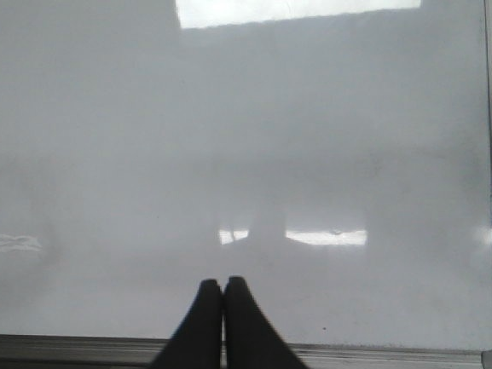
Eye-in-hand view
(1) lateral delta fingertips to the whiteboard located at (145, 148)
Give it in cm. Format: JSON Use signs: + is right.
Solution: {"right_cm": -5.7}
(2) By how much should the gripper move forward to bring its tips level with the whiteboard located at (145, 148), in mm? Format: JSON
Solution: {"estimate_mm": 211}
